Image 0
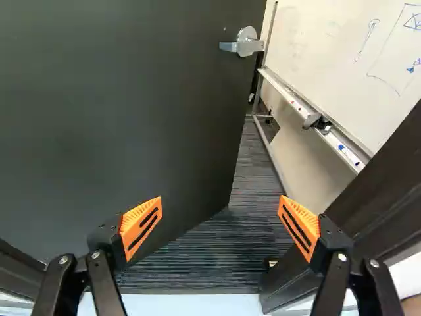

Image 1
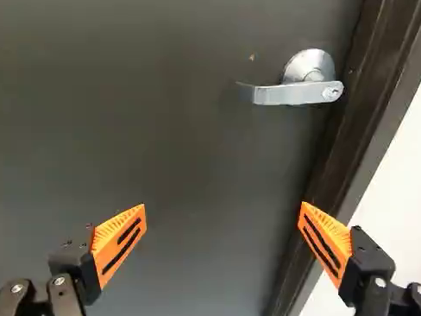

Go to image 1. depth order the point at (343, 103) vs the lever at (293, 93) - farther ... The point at (343, 103)
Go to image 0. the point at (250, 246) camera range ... 39 inches
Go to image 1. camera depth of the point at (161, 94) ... 12 inches
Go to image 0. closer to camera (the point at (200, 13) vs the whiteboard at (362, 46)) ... The point at (200, 13)
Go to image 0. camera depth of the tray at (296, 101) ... 41 inches
